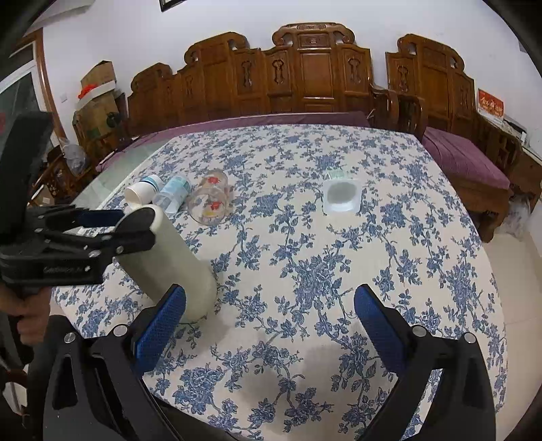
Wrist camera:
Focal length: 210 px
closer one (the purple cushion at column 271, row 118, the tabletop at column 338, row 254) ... tabletop
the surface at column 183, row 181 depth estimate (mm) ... 405
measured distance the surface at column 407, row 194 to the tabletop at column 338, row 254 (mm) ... 216
